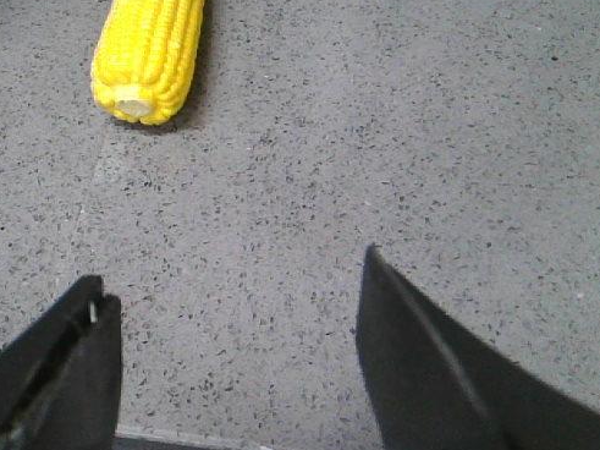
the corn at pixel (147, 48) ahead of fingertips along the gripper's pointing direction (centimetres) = 19.4
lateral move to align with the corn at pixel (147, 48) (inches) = 1.6 left
